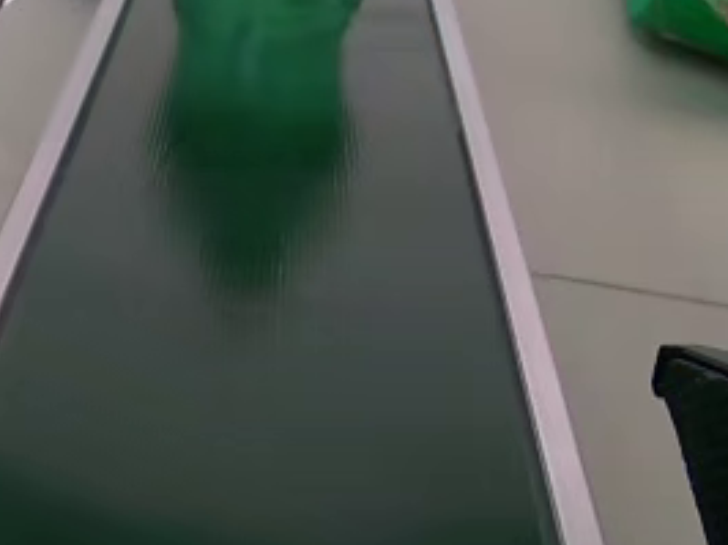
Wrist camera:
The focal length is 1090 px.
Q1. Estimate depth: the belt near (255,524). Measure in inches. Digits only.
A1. 5.4

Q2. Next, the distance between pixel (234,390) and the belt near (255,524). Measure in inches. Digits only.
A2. 1.0

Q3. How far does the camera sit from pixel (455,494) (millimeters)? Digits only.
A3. 149

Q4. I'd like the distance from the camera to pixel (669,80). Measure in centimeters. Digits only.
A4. 44.1

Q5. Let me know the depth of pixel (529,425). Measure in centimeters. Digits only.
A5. 16.2

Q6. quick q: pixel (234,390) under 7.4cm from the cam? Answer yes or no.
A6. No.

